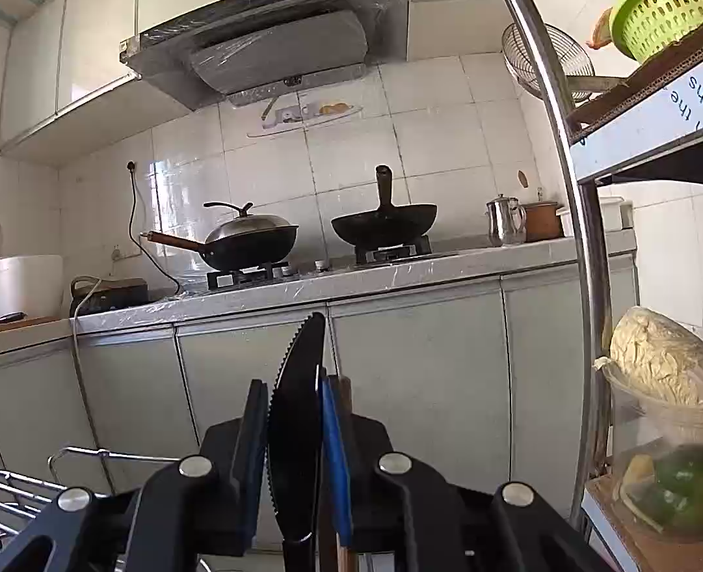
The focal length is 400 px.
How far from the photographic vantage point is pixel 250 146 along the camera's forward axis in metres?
1.46

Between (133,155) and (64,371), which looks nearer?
(64,371)

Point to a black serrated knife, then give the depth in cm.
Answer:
(296, 434), 11.3 cm

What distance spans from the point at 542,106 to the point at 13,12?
232.1 cm

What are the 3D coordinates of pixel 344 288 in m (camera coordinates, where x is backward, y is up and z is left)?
(-0.877, -0.006, 0.014)

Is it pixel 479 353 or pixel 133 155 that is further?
pixel 133 155

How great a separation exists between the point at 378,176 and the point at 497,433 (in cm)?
65.5

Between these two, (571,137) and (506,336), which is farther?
(506,336)

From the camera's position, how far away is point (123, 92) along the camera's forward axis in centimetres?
112.9

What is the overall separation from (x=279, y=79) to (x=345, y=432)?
5.107 ft

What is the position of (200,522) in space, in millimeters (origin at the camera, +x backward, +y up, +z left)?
(-63, -45, 27)

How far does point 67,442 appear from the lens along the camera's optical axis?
33.92 inches

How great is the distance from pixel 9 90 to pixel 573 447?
8.035ft

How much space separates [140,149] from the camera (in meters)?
1.50

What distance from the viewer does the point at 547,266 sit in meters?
0.84

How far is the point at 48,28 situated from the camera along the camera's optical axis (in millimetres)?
1088

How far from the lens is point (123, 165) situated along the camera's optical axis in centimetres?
151.3

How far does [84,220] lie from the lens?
154.5cm
